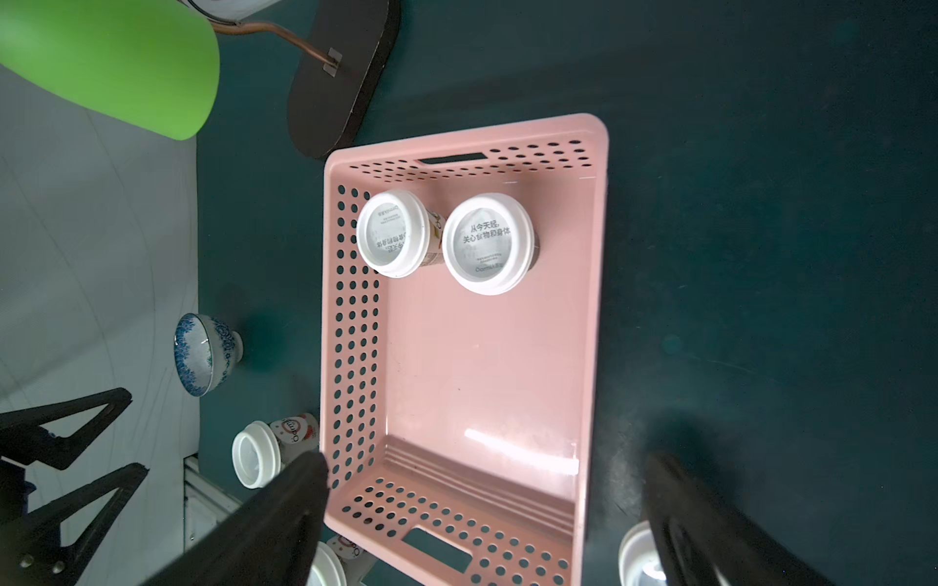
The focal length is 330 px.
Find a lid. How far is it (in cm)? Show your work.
Location: (490, 228)
Opposite edges: (442, 239), (534, 247)
Size in pixels = √((534 - 442)² + (247 - 239)²) = 92 px
Physical size ≈ 6.9 cm
Depth = focal length · physical size / size in pixels = 330 · 6.9 / 92 = 24.8 cm
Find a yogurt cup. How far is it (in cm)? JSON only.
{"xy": [398, 233], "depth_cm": 28.4}
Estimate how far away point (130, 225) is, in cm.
53.2
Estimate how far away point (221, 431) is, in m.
0.572
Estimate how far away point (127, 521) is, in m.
0.574
